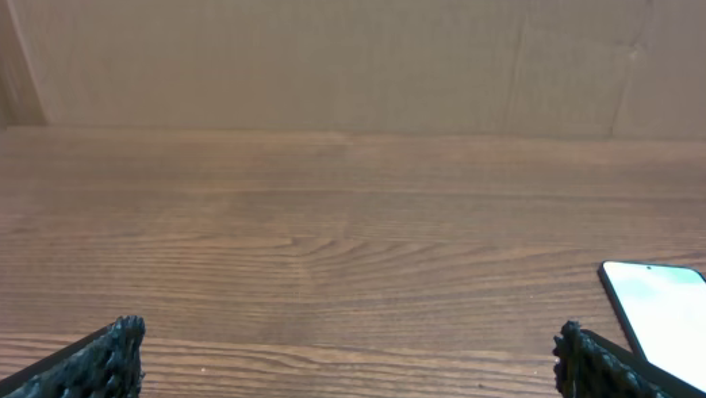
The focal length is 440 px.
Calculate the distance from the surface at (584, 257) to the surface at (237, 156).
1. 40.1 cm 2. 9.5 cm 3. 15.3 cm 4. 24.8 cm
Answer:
1
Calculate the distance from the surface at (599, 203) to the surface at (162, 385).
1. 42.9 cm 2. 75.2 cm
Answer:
1
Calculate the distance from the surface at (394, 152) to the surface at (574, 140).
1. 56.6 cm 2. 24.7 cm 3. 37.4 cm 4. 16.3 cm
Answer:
2
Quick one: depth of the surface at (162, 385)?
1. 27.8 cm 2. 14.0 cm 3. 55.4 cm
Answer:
1
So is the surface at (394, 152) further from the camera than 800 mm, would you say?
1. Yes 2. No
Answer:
2
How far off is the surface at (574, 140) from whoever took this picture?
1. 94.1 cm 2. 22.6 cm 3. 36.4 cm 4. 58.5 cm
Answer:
4
